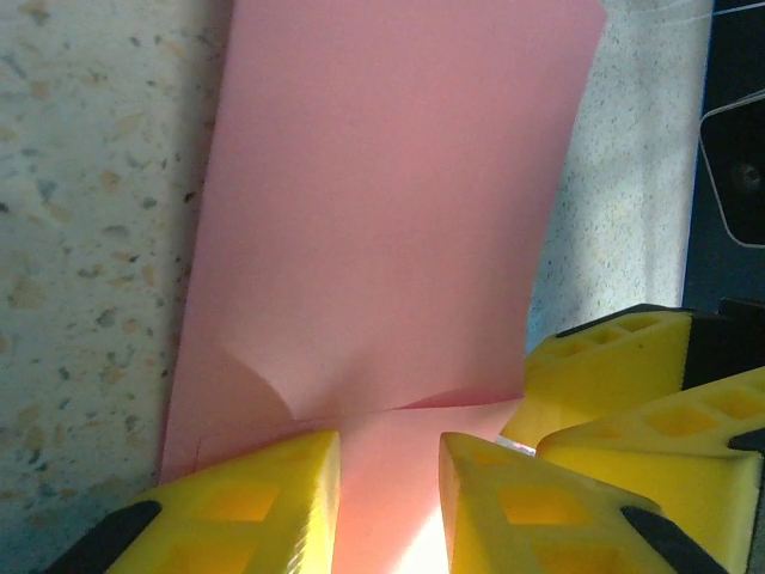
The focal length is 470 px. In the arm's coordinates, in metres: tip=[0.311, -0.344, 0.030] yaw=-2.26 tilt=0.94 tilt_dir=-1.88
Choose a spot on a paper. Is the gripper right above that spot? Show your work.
Paper: pixel (395, 132)
Going straight down, the gripper lands at: (348, 440)
Gap right in the picture ≈ 0.015 m
Gap up in the picture ≈ 0.065 m
Picture right, in the arm's axes = (cos(yaw), sin(yaw)) = (cos(-2.26), sin(-2.26)) = (-0.636, -0.772)
Picture up, in the arm's axes = (-sin(yaw), cos(yaw)) = (0.772, -0.636)
Move = gap right × picture right + gap up × picture up = 0.015 × (-0.636, -0.772) + 0.065 × (0.772, -0.636) = (0.041, -0.053) m
New position = tip + move = (0.311, -0.344) + (0.041, -0.053) = (0.352, -0.397) m
Length of the move = √(0.041² + (-0.053)²) = 0.067 m
Lined up (within 0.02 m)? 0.067 ≥ 0.02, so no
